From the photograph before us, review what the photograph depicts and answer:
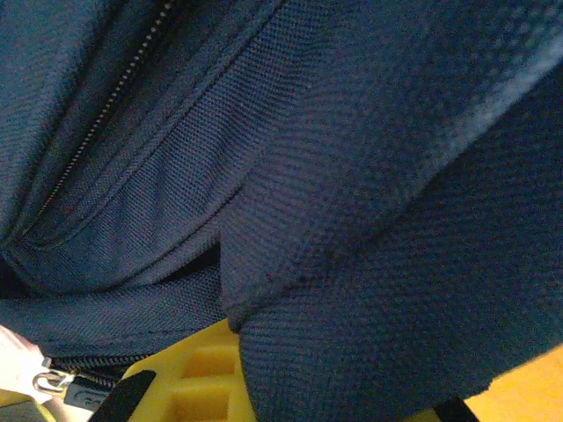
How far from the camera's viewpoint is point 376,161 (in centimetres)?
5.5

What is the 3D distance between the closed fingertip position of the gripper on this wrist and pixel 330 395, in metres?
0.043

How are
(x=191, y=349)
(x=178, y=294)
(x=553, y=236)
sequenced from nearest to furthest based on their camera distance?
(x=553, y=236), (x=191, y=349), (x=178, y=294)

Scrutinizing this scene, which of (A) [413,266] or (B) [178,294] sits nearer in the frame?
(A) [413,266]

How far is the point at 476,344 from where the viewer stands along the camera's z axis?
54 mm

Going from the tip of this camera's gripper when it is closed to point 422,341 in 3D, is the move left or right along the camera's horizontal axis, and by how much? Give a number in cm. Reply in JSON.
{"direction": "right", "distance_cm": 2.1}

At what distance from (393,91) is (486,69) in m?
0.013

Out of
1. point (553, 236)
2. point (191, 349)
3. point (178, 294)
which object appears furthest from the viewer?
point (178, 294)

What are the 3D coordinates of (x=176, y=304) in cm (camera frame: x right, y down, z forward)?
(-3.2, 2.9, 10.8)

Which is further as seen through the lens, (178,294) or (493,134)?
(178,294)

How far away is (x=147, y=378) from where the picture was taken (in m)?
0.061

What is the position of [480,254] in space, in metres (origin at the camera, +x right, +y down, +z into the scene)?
(0.031, 0.007, 0.052)

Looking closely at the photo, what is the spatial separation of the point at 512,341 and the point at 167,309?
0.301 ft

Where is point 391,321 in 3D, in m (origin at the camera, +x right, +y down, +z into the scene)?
(0.018, 0.018, 0.055)

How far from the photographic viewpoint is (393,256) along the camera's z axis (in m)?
0.056

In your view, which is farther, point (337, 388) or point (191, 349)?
point (191, 349)

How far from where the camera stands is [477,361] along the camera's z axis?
0.054m

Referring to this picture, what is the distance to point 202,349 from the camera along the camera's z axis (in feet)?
0.237

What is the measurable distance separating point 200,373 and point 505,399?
0.137 m

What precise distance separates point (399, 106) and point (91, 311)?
12.2 cm

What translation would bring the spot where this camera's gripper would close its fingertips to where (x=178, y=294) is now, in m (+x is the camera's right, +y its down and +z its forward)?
(-0.033, -0.008, 0.013)

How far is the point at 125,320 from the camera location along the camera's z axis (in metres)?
0.117

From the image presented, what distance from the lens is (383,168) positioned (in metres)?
0.054

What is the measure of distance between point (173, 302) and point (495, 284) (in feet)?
0.290

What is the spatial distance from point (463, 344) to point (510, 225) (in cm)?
2.0

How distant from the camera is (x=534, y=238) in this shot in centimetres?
5.1
